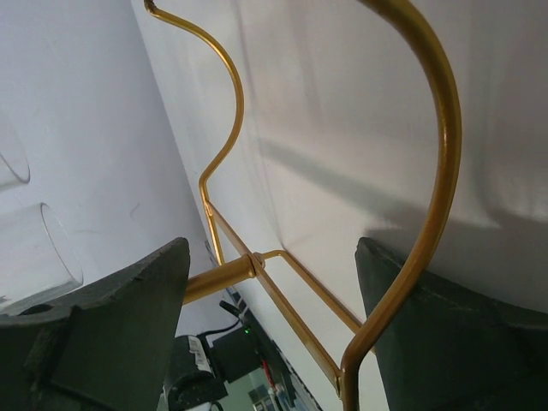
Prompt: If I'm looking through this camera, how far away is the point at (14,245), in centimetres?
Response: Close to 59.9 centimetres.

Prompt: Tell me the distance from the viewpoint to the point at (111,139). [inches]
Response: 24.4 inches.

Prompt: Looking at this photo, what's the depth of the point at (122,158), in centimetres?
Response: It's roughly 63.6 centimetres from the lens.

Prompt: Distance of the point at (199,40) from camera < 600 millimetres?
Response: yes

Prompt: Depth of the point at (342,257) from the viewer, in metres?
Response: 0.177 metres, roughly.

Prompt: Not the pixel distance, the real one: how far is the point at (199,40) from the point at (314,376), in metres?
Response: About 0.313 metres, straight-line.

